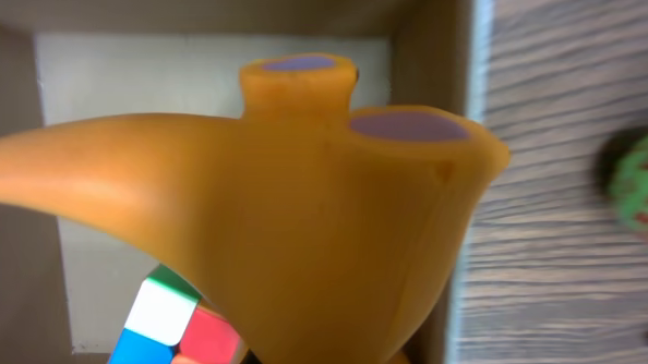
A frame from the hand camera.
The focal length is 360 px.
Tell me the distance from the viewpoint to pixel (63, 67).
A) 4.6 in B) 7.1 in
B

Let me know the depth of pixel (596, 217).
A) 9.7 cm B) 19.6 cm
B

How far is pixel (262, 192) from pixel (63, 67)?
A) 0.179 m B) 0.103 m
A

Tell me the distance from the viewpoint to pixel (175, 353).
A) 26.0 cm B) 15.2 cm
B

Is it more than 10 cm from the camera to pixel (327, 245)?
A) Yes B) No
B

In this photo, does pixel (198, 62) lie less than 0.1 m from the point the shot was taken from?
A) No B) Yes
A

